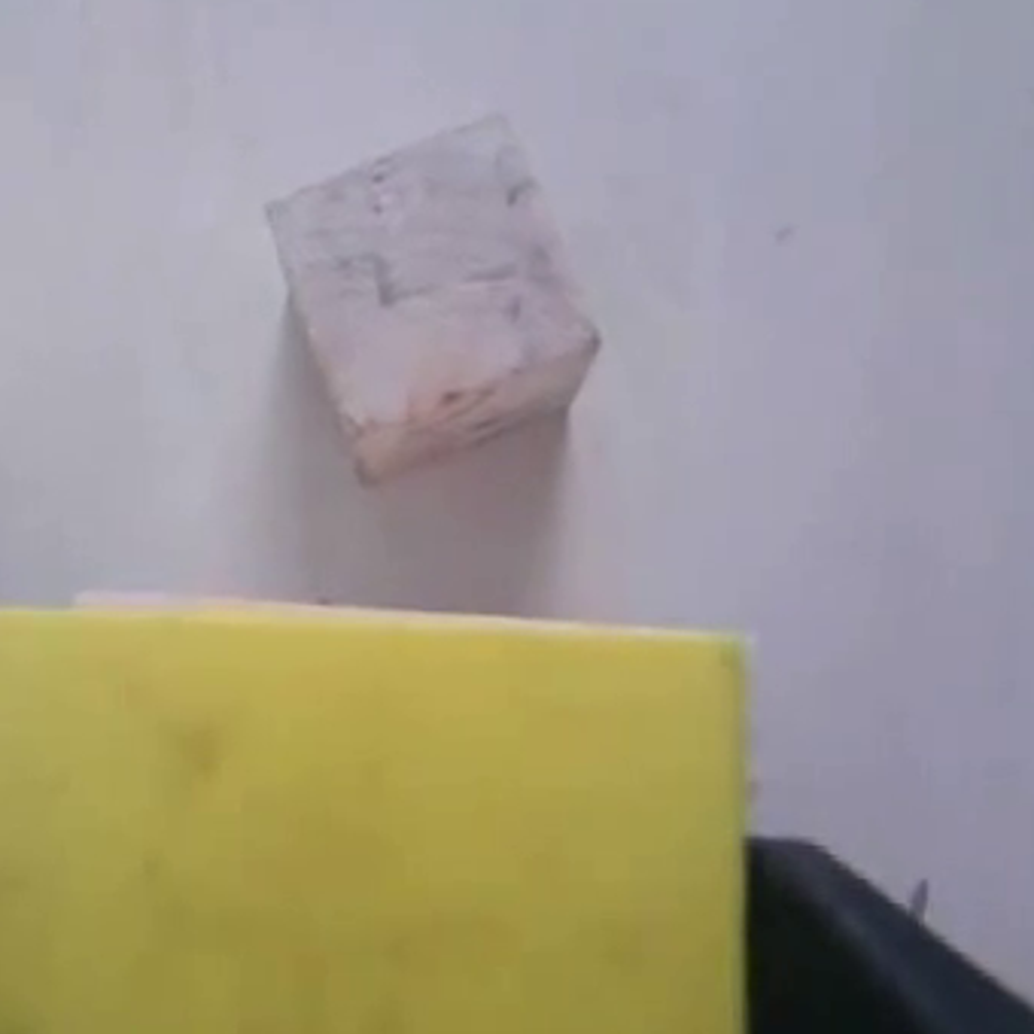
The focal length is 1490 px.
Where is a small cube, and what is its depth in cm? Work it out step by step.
Location: (442, 320)
Edge pixels: (312, 346), (562, 248)
Apparent span = √((562 − 312)² + (346 − 248)²) = 269 px
True span ≈ 3.9 cm
Depth = focal length × true span ÷ apparent span = 1490 × 3.9 ÷ 269 = 21.6 cm
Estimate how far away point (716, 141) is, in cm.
26.3
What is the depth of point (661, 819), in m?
0.11
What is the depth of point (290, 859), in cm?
10.9
